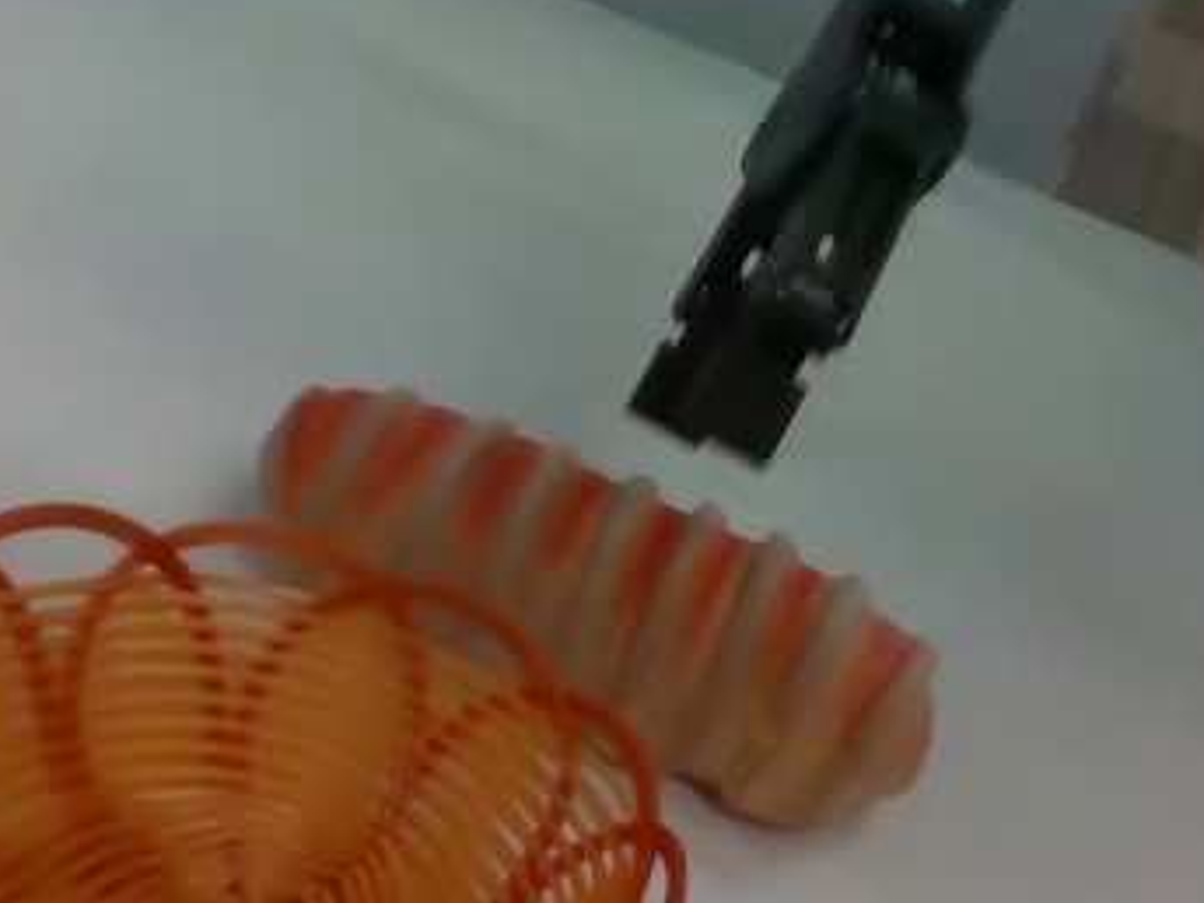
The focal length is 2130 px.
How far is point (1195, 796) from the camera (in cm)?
44.7
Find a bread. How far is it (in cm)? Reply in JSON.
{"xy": [617, 579], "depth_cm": 38.9}
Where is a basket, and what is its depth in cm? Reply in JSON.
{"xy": [96, 813], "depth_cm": 31.9}
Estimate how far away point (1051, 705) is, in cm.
46.2
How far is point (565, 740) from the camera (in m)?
0.332
